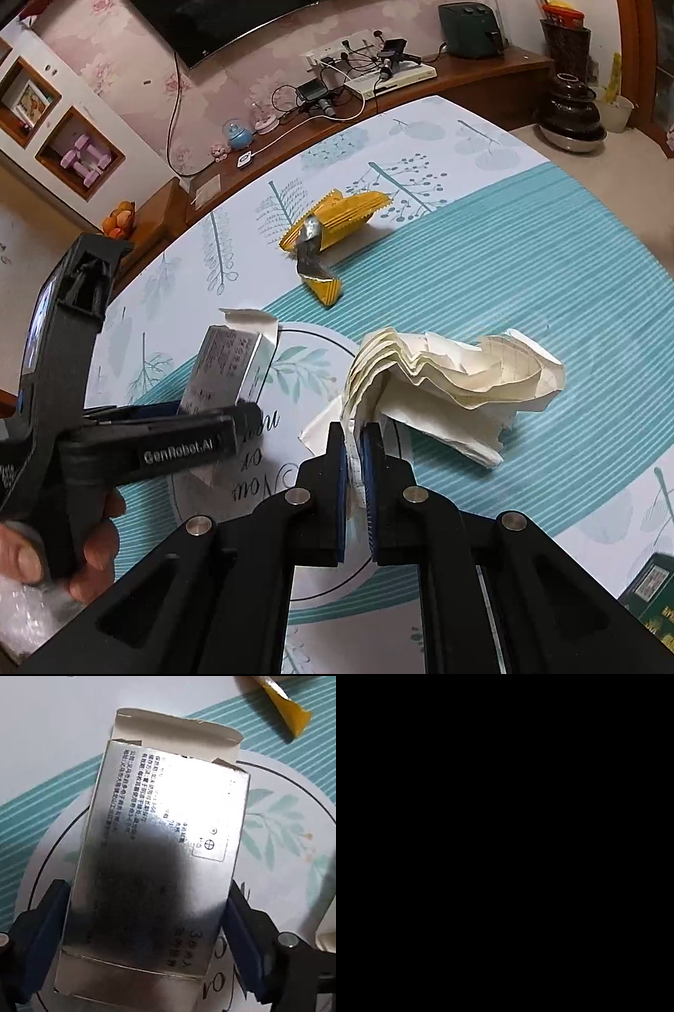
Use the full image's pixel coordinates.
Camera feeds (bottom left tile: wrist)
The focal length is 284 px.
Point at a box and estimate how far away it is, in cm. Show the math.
Position in the image: (157, 858)
Edge pixels: (78, 863), (227, 896)
Size in pixels = sqrt((227 - 78)^2 + (896 - 863)^2) = 153 px
Real size: about 6.0 cm
Depth = focal length * real size / size in pixels = 284 * 6.0 / 153 = 11.1 cm
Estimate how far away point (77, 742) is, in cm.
13.3
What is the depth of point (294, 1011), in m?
0.05
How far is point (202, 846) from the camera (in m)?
0.11
